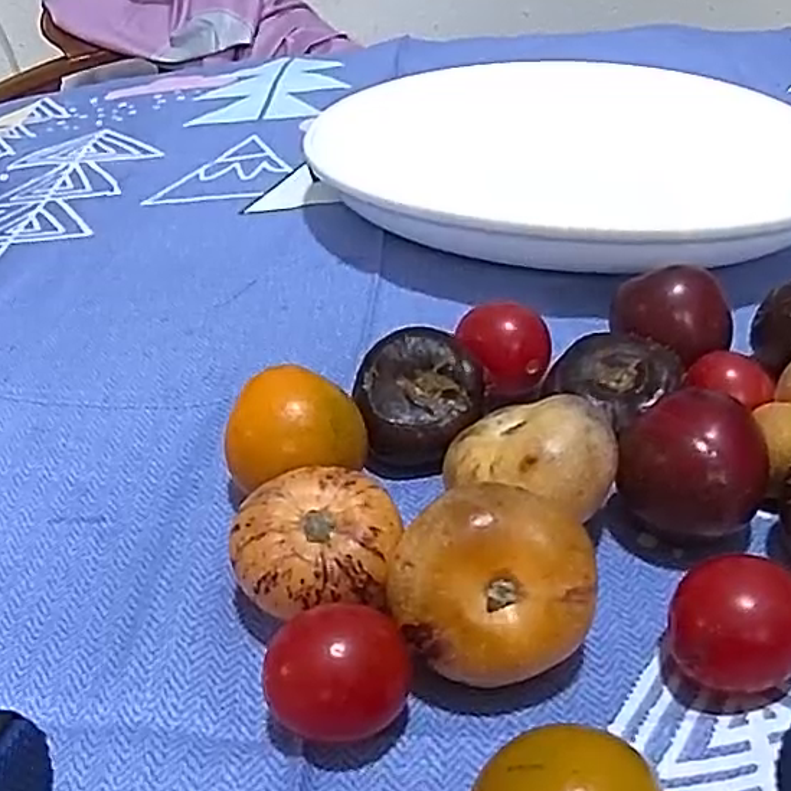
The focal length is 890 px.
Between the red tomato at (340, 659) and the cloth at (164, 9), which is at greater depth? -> the cloth
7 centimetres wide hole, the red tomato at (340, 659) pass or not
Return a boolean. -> true
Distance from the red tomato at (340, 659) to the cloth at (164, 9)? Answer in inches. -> 45.6 inches
